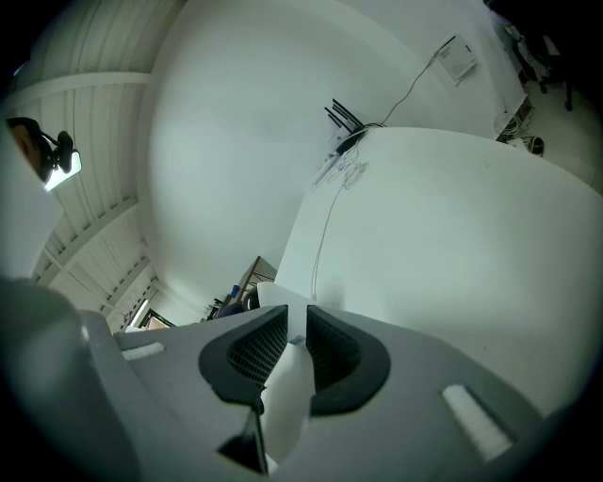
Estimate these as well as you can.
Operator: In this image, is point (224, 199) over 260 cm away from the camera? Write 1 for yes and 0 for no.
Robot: 0
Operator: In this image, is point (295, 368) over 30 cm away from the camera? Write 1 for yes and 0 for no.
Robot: 0
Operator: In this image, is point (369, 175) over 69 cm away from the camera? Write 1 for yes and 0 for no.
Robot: 0
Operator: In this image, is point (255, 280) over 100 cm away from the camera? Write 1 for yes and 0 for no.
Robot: 1
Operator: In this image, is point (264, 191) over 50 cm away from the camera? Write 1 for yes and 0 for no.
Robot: 1
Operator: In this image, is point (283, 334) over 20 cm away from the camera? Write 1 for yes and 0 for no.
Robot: 0
